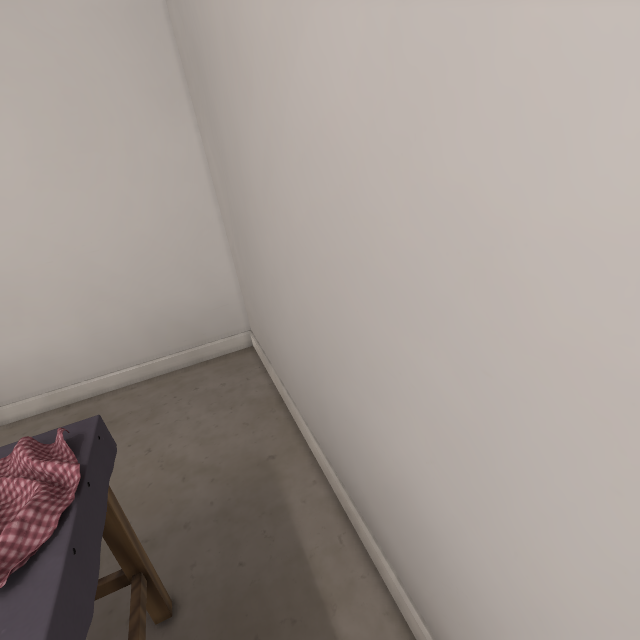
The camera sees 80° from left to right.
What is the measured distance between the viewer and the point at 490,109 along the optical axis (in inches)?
11.38

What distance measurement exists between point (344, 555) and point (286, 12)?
123.0 centimetres

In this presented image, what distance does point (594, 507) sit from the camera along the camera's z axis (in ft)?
1.010

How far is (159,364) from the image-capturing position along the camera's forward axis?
2137mm

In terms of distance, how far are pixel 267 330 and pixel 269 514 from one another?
29.39 inches

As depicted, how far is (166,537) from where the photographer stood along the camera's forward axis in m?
1.200

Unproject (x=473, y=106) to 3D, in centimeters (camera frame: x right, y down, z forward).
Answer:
(12.3, -17.1, 30.3)

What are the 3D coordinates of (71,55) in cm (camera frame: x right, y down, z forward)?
(-103.2, -109.8, 157.0)

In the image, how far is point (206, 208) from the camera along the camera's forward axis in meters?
1.964

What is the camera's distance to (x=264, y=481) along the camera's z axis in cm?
134.3

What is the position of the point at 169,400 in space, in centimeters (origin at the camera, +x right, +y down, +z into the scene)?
(-75.9, 40.6, 190.8)

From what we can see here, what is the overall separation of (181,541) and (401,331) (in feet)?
3.561

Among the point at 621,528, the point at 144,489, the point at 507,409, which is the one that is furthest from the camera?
the point at 144,489

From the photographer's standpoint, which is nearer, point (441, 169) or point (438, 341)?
point (441, 169)

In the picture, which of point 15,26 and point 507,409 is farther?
point 15,26

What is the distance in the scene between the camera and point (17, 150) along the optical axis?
160.8 cm

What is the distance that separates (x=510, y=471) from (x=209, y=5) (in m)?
1.223

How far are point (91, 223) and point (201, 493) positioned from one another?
52.90 inches

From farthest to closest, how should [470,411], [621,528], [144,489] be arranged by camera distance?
[144,489] → [470,411] → [621,528]

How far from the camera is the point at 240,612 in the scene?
0.968 m

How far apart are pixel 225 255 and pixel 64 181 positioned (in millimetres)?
783

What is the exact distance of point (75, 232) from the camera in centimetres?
178.6

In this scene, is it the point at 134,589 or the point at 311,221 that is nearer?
the point at 311,221
